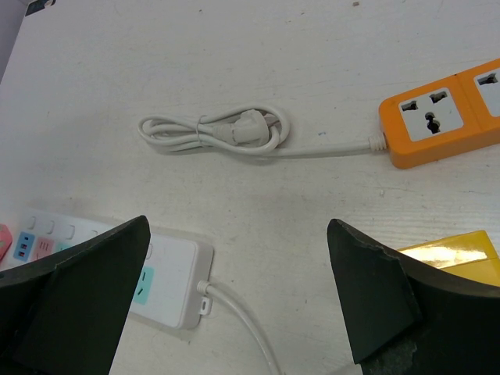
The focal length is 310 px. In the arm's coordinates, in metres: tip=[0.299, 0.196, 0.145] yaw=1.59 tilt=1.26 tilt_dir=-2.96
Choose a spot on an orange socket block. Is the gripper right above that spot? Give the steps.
Orange socket block: pixel (437, 117)
Spot straight below the gripper: (312, 257)
Error right in the picture ≈ 0.106 m
Error up in the picture ≈ 0.087 m
Picture right, in the arm's axes = (cos(yaw), sin(yaw)) = (cos(1.59), sin(1.59)) = (-0.019, 1.000)
Picture up, in the arm's axes = (-sin(yaw), cos(yaw)) = (-1.000, -0.019)
Move = error right × picture right + error up × picture up = 0.106 × (-0.019, 1.000) + 0.087 × (-1.000, -0.019) = (-0.089, 0.104) m
Target = tip + move = (0.299, 0.196) + (-0.089, 0.104) = (0.210, 0.300) m
Distance to move = √((-0.089)² + 0.104²) = 0.137 m
Lined up (within 0.02 m)? 0.137 ≥ 0.02, so no
